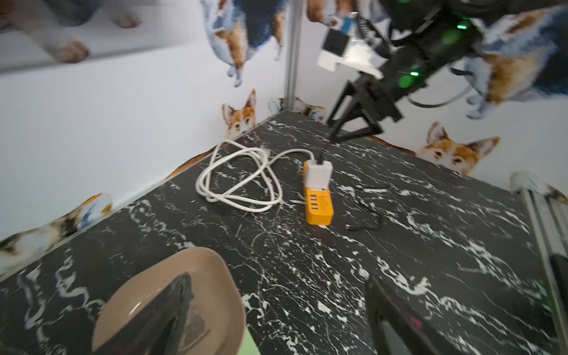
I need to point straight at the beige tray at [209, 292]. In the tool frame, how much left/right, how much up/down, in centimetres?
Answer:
9.0 cm to the left; 16.0 cm down.
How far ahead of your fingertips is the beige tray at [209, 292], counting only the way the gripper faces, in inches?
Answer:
4.1 in.
